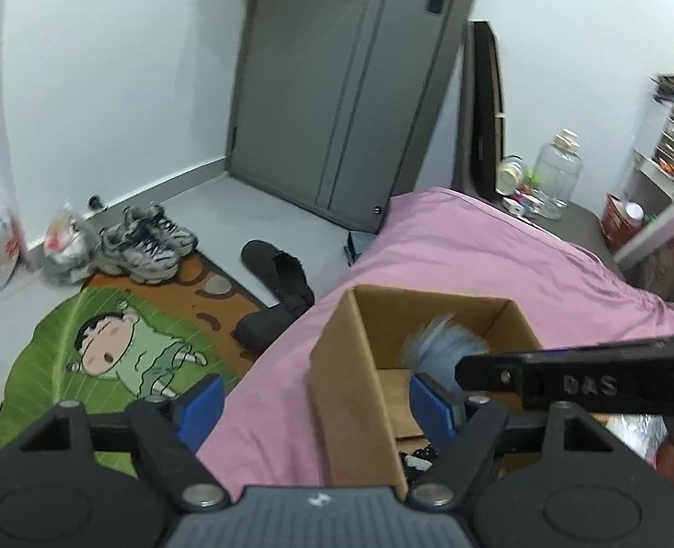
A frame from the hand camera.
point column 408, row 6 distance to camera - 1.012 m
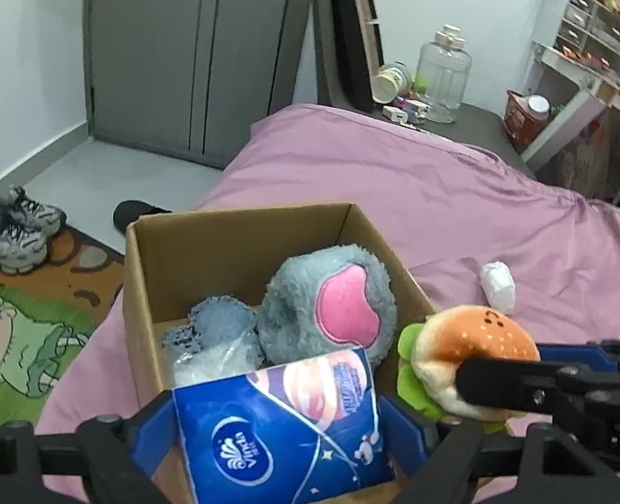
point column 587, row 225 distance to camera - 0.557 m
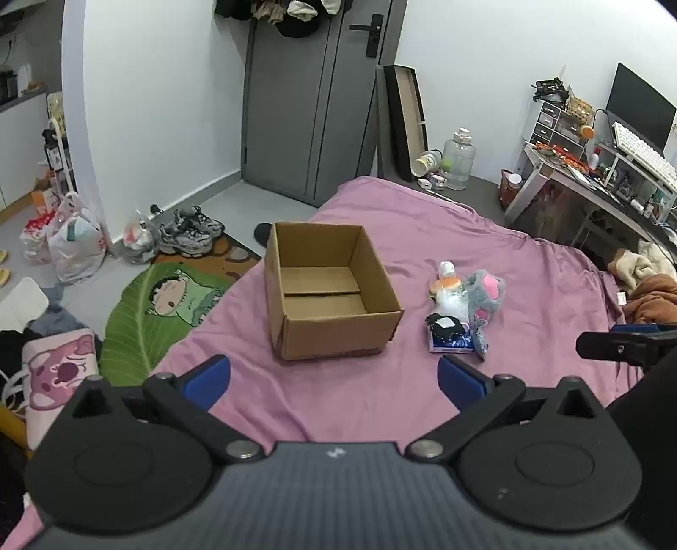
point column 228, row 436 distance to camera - 0.063 m
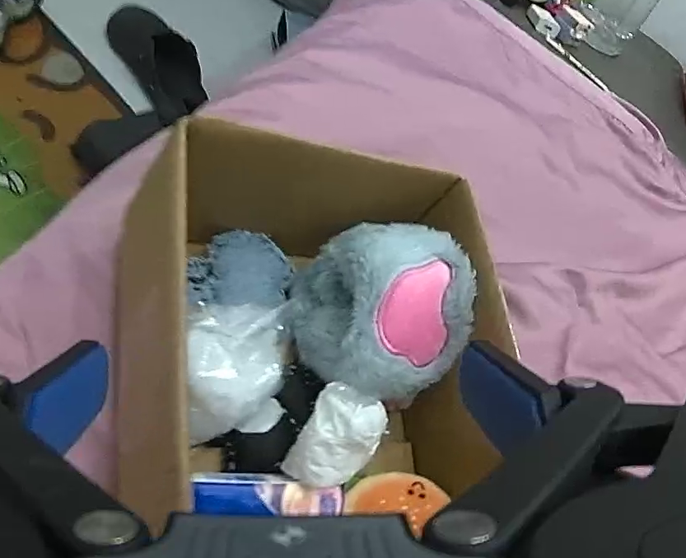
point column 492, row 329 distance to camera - 0.292 m
